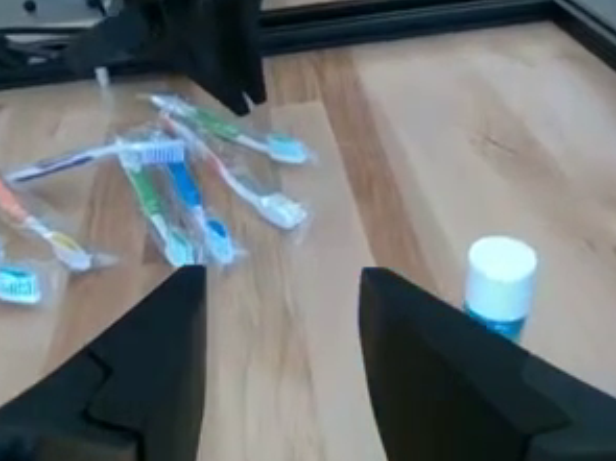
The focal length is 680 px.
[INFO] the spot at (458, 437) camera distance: 7.6 cm.
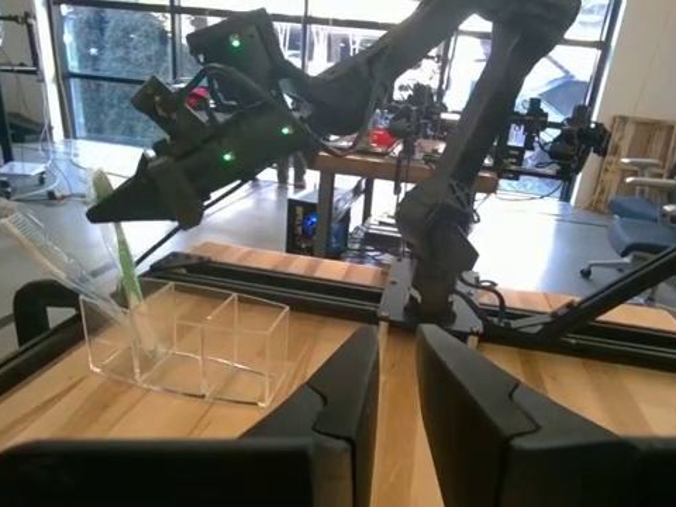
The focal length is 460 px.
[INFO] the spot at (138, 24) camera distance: 424.2 cm.
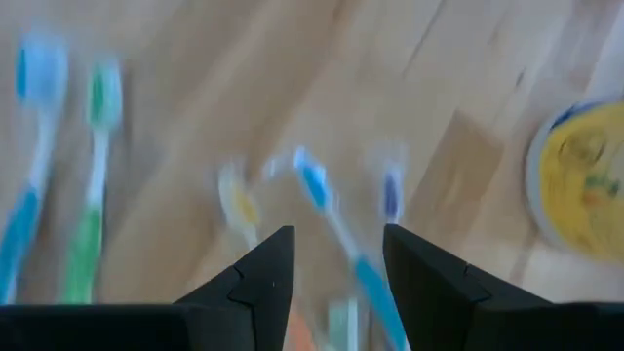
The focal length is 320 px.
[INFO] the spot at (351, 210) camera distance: 18.2 cm.
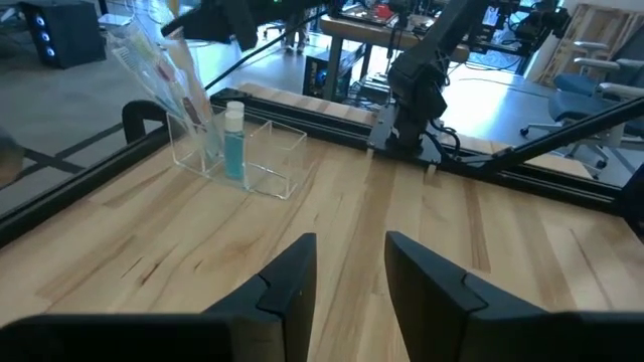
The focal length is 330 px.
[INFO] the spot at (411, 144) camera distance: 55.4 cm.
